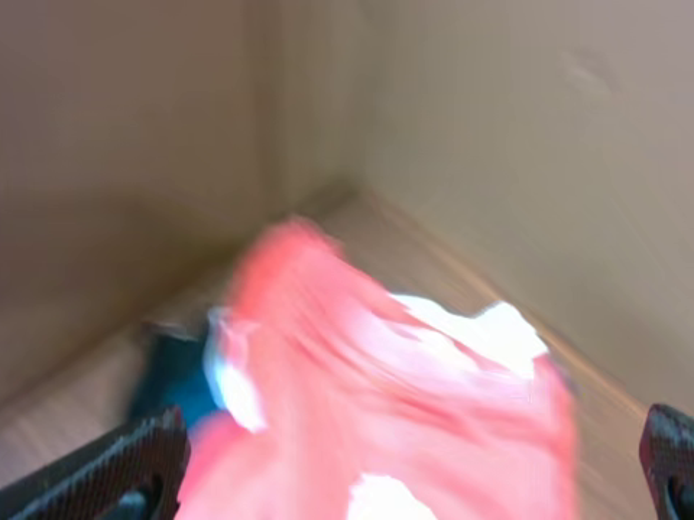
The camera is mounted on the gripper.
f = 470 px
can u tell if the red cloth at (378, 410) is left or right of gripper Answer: My answer: left.
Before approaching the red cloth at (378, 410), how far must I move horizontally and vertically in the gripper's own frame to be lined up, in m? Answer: The gripper should go 0.034 m to the left and 0.216 m down.
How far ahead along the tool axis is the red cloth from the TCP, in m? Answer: Roughly 0.229 m ahead of the tips.
